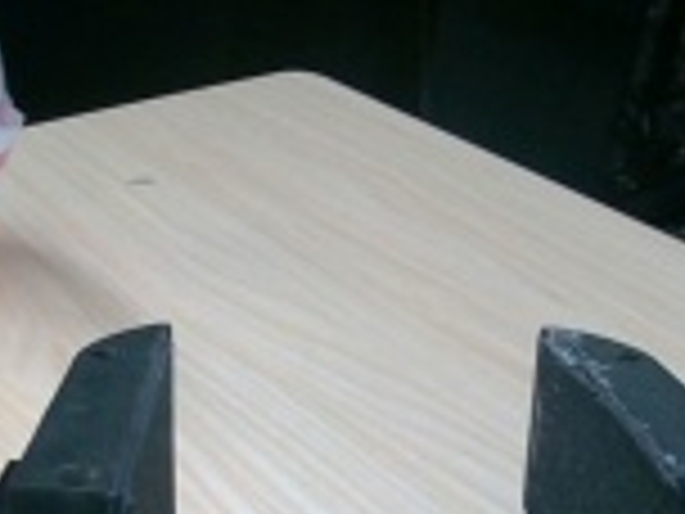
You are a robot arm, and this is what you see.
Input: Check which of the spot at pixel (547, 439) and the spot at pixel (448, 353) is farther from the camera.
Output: spot at pixel (448, 353)
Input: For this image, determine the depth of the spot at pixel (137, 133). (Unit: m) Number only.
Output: 0.645
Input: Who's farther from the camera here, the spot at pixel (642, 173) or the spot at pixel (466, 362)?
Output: spot at pixel (642, 173)
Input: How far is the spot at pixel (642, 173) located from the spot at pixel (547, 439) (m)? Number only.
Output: 1.940
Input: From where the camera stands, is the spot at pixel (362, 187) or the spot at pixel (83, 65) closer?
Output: spot at pixel (362, 187)
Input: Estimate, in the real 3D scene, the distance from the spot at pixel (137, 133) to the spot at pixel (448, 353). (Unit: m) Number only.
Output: 0.291
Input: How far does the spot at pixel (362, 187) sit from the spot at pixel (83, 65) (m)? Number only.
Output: 0.939
